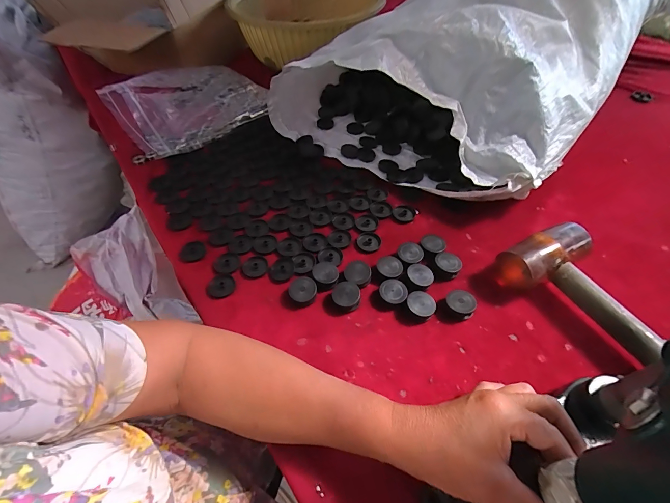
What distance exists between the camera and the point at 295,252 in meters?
0.430

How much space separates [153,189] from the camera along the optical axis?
1.707 feet

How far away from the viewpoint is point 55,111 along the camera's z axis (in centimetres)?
102.4

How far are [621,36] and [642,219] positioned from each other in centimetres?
32.3

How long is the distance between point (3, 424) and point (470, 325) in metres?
0.388

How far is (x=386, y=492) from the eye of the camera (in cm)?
27.8

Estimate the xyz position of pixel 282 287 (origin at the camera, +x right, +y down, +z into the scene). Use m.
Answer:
(-0.066, 0.045, 0.400)

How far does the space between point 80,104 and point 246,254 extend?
103.7 cm

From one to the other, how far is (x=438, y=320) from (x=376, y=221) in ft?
0.547

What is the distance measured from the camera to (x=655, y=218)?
454mm

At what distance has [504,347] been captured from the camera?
352 mm

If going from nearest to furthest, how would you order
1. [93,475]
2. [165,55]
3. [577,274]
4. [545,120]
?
[93,475], [577,274], [545,120], [165,55]

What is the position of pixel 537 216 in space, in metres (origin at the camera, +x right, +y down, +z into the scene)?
(0.293, -0.051, 0.465)

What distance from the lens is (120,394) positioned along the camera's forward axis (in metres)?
0.228

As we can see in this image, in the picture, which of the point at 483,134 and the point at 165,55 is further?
the point at 165,55

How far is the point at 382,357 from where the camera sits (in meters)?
0.347

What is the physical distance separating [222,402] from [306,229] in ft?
0.830

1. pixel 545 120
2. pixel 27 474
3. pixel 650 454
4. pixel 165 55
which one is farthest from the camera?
pixel 165 55

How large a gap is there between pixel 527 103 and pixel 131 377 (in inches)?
21.48

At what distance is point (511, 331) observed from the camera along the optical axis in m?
0.364

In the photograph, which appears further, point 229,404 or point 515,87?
point 515,87

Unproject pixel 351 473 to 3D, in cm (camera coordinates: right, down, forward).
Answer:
(1.5, 19.7, 28.5)

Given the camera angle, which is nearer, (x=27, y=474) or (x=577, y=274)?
(x=27, y=474)
